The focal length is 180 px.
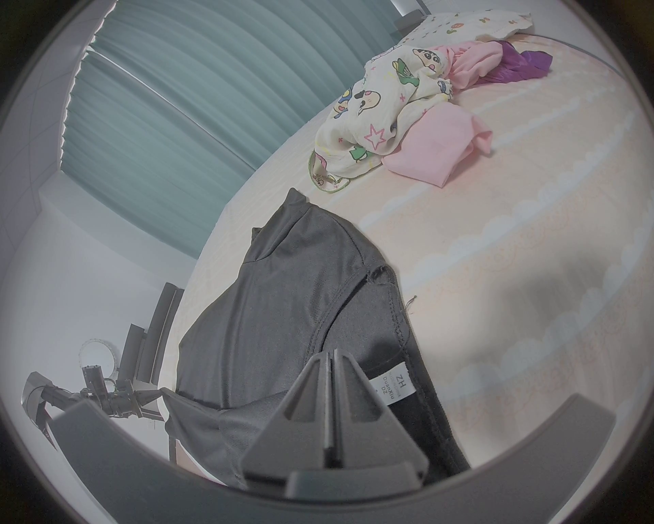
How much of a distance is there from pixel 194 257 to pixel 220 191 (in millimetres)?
1298

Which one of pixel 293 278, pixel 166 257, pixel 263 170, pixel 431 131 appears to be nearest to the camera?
pixel 431 131

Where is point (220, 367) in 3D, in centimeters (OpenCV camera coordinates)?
(-15.2, 15.1, 20.7)

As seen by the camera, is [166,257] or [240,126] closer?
[240,126]

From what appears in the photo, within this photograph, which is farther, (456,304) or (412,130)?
(412,130)

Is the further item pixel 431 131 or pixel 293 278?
pixel 293 278

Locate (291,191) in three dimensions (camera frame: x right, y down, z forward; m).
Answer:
(-0.067, -0.136, 0.319)

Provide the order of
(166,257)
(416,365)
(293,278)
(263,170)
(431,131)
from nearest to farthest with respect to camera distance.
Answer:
(416,365), (431,131), (293,278), (263,170), (166,257)

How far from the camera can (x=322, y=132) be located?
0.598ft

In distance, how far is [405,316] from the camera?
10.8 centimetres

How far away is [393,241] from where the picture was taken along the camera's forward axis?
144 mm

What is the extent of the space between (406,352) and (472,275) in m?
0.064

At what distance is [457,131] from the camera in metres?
0.104

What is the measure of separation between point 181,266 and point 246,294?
253.0cm

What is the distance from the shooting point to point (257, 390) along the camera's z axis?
0.154 metres

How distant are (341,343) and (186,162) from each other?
193.0 centimetres

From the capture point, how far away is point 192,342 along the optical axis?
34.3 cm

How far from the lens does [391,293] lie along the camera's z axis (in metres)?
0.121

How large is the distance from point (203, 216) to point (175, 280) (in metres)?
0.953

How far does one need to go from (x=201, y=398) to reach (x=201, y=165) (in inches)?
69.72

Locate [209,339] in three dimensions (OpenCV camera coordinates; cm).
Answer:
(-22.3, 14.5, 28.1)

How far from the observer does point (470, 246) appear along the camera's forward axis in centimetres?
10.0

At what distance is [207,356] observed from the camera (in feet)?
0.853
